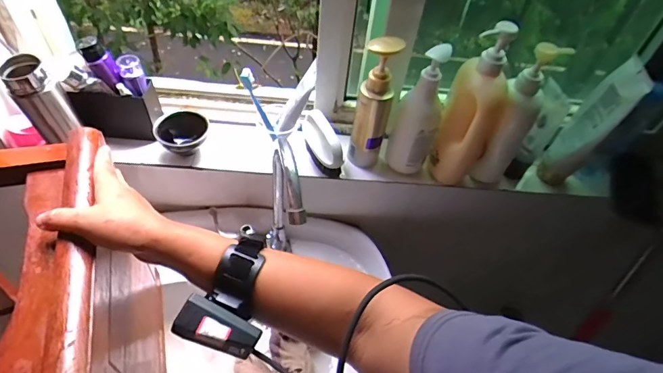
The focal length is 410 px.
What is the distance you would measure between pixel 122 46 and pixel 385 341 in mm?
2509

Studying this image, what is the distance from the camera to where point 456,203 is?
1.130 m

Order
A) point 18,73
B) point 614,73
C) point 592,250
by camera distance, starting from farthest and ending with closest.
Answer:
point 592,250 > point 614,73 > point 18,73

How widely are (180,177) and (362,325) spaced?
555mm

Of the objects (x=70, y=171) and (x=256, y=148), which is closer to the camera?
(x=70, y=171)

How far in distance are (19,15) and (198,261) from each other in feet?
1.855

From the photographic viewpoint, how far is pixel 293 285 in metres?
0.344

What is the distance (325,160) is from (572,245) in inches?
27.40

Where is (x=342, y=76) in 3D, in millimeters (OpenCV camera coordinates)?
(19, -187, 691)

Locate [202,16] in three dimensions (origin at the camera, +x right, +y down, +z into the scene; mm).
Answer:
(-734, -969, 2307)

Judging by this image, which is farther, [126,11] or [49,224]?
[126,11]

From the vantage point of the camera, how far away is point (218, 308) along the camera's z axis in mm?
344

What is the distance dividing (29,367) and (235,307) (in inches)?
6.33

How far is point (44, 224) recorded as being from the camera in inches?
14.46

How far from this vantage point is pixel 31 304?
0.348 meters

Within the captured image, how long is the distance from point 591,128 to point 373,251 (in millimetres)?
411

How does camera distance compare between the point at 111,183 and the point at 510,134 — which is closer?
the point at 111,183

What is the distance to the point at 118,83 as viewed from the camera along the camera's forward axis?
0.630 metres

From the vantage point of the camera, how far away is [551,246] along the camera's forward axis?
1.031 m

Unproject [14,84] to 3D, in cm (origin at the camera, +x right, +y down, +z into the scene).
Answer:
(-42.7, -13.7, 54.5)

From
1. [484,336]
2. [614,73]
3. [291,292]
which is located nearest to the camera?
[484,336]

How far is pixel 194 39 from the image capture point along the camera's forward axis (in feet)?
8.184

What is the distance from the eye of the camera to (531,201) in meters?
0.929
